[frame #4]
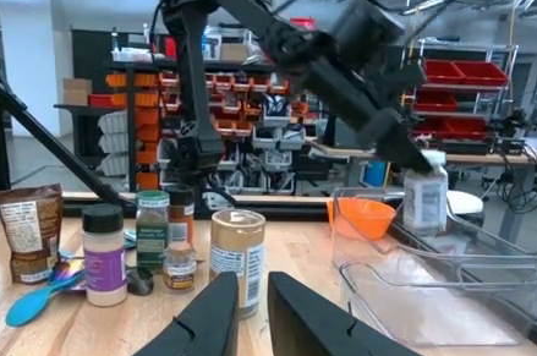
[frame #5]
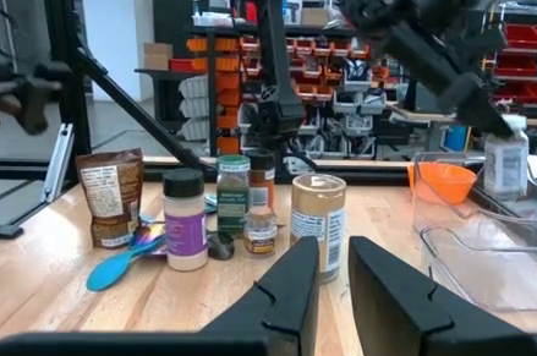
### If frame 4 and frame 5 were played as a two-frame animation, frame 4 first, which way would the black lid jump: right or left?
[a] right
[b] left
a

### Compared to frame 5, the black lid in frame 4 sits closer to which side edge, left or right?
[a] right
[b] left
b

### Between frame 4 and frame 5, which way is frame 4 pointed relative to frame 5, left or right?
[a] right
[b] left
a

